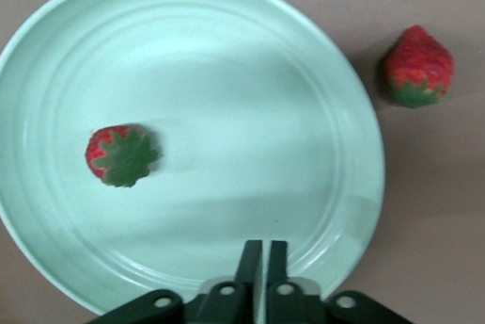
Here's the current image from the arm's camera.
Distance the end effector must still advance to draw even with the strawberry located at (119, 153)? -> Around 0.021 m
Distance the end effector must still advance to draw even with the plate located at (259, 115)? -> Around 0.032 m
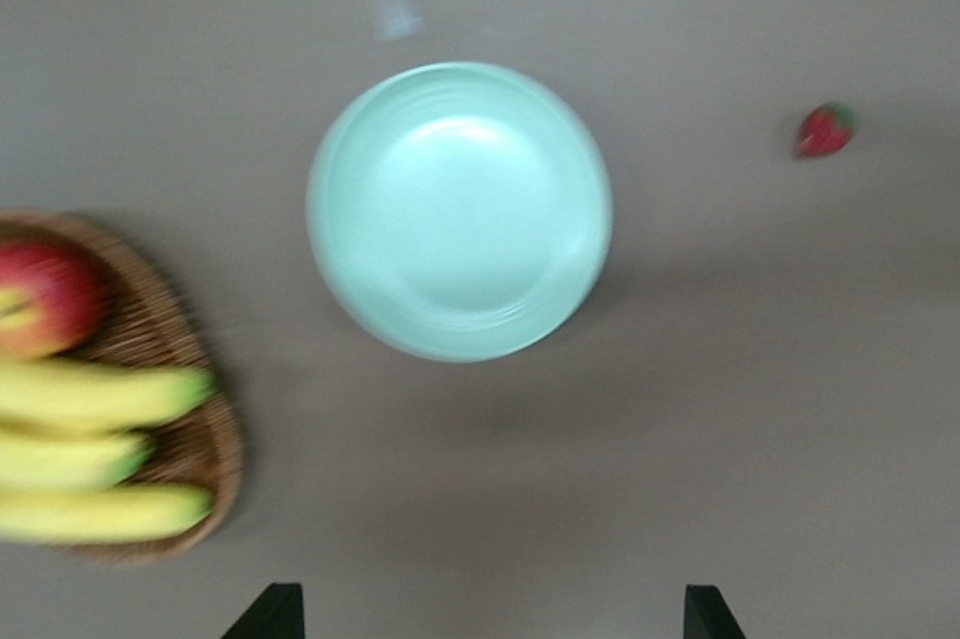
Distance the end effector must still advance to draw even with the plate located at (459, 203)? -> Around 0.302 m
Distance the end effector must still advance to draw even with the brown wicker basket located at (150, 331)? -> Around 0.314 m
